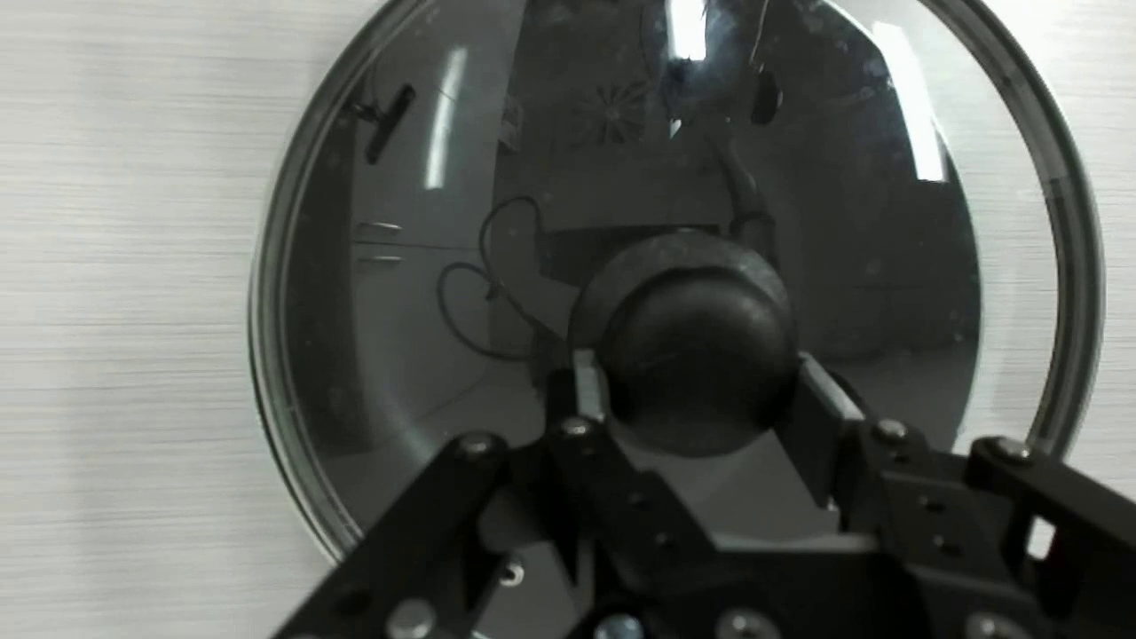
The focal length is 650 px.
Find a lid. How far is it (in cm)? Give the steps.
Position in the image: (905, 149)
Opposite edges: (252, 293), (1084, 177)
Span in pixels = sqrt((1084 - 252)**2 + (293 - 177)**2) = 840 px
Physical span ~ 24.2 cm
Distance from the camera = focal length * physical span / span in pixels = 650 * 24.2 / 840 = 18.7 cm
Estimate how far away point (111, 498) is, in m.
0.307
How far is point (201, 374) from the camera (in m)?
0.304
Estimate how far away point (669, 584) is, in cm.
8.1
